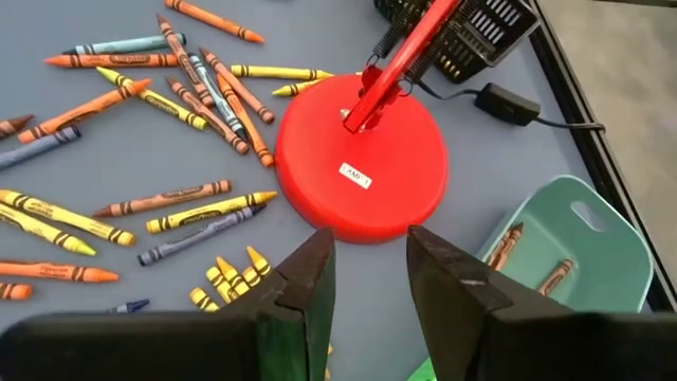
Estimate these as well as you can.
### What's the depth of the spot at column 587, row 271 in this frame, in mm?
306 millimetres.

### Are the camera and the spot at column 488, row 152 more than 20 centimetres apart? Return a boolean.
True

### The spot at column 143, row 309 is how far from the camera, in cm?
22.0 centimetres.

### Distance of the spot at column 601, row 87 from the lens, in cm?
180.8 centimetres.

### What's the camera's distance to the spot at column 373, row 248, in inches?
10.9 inches.

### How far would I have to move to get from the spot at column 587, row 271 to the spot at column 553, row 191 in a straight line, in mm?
84 millimetres.

